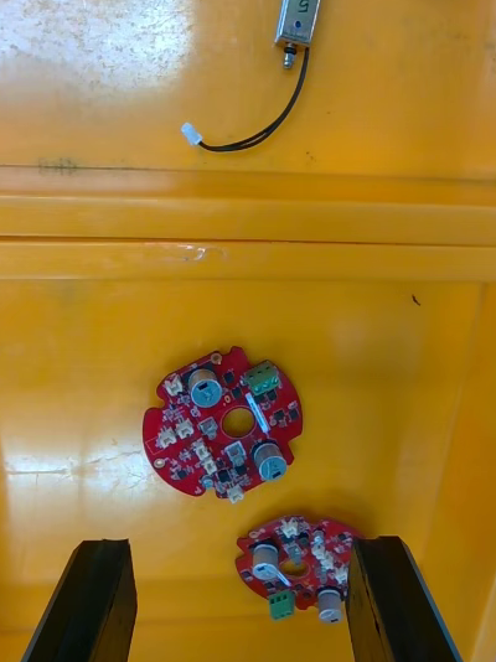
> How far is the surface at (356, 34) from me, looking through this camera? A rough figure will do. Write numbers in words.
two hundred sixteen millimetres
> Seen from the camera, which is farther off, the surface at (287, 46) or the surface at (485, 626)?
the surface at (485, 626)
> Say the depth of the surface at (380, 113). A rough figure will do. Write numbers in words.
two hundred thirty millimetres
> I need to know which of the surface at (309, 213) and the surface at (274, 36) is farther from the camera.
the surface at (274, 36)
> From this vantage point, how far off is the surface at (184, 115)? A rough figure will do. Write numbers in words.
two hundred twenty-three millimetres
